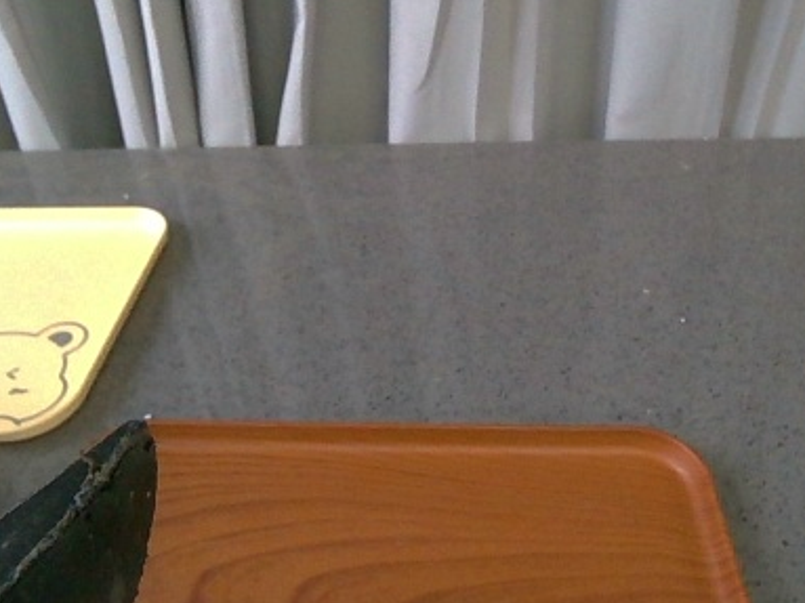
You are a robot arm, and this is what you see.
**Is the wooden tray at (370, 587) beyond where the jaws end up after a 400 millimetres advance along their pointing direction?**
no

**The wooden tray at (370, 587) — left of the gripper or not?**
yes

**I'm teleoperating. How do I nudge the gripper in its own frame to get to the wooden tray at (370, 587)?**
left: 36 millimetres, down: 232 millimetres and forward: 164 millimetres

